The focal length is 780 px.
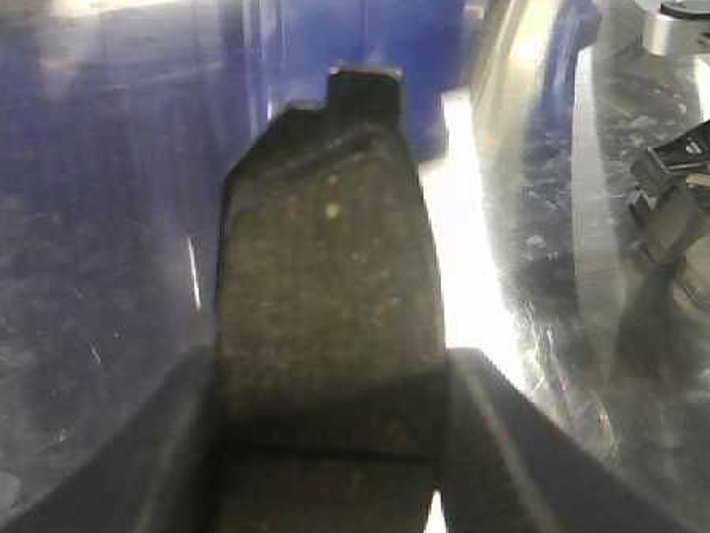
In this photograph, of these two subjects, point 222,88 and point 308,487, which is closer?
point 308,487

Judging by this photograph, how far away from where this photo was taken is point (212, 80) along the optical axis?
0.521 meters

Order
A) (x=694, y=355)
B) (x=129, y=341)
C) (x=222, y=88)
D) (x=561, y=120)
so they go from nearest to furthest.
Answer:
(x=129, y=341) → (x=694, y=355) → (x=222, y=88) → (x=561, y=120)

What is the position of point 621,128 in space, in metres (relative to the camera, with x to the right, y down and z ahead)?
(0.197, -0.103, 0.580)

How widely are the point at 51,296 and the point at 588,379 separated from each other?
0.272m

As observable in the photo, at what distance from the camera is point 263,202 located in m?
0.100

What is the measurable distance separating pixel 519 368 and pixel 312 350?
1.042 ft

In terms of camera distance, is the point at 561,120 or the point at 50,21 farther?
the point at 561,120

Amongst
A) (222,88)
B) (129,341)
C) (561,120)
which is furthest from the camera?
(561,120)

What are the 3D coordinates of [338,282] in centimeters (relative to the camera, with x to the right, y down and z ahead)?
(-0.2, 0.2, 10.4)

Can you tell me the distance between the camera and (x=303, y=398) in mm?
109

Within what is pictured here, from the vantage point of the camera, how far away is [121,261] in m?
0.401

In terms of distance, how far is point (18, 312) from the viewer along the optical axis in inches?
14.55

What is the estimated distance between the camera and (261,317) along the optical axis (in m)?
0.106

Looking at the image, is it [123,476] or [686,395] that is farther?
[686,395]

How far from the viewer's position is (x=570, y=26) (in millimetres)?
679

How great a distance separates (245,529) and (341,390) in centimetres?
2.4

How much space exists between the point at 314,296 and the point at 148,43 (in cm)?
47.6

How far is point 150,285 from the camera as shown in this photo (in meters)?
0.395

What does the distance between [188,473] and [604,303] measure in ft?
1.291

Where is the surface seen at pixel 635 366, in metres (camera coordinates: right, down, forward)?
(0.148, 0.052, 0.426)

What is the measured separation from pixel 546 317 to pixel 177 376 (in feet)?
1.160

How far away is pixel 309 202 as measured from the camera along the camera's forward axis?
100 mm
